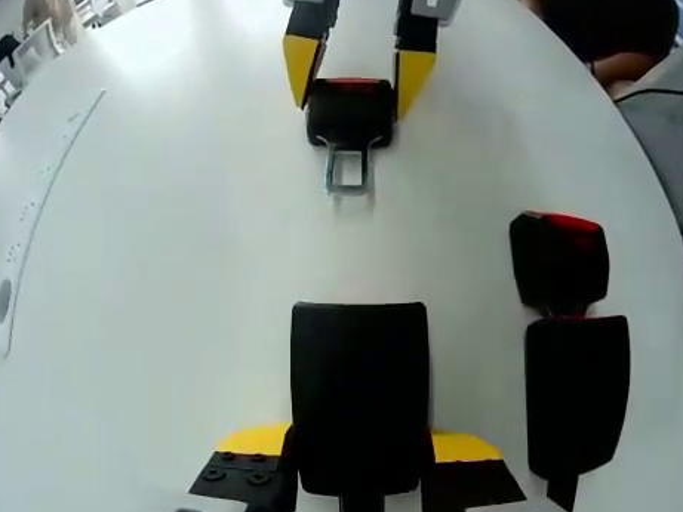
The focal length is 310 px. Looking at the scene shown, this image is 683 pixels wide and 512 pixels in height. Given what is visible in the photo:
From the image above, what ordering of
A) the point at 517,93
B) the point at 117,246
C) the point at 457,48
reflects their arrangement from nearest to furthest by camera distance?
the point at 117,246, the point at 517,93, the point at 457,48

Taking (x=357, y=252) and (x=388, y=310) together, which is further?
(x=357, y=252)

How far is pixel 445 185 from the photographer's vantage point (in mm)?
163

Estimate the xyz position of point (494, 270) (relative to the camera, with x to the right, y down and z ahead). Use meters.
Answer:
(0.075, 0.006, 0.142)

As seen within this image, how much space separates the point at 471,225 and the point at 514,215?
0.029 metres

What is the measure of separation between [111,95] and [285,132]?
235 millimetres

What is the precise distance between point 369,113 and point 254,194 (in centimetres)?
7.8

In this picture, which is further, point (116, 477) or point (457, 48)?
point (457, 48)

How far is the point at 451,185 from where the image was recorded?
0.533ft

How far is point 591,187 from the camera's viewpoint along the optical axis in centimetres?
16.3

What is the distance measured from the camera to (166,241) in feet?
0.511

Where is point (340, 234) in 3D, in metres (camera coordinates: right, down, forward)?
(-0.001, -0.010, 0.153)

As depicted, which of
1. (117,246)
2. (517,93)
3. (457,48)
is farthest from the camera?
(457,48)

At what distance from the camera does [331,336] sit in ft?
0.334

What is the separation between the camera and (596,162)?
0.173 meters

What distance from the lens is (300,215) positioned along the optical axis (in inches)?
6.21

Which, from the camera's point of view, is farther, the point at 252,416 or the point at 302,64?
the point at 302,64

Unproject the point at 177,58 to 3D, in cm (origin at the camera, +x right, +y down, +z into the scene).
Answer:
(-16.9, -20.7, 24.4)

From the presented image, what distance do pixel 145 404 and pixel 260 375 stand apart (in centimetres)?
6.6

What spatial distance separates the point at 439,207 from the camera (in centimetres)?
15.7

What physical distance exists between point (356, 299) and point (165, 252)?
0.107m

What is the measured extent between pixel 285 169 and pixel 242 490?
0.154 metres

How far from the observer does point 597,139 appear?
0.183 m
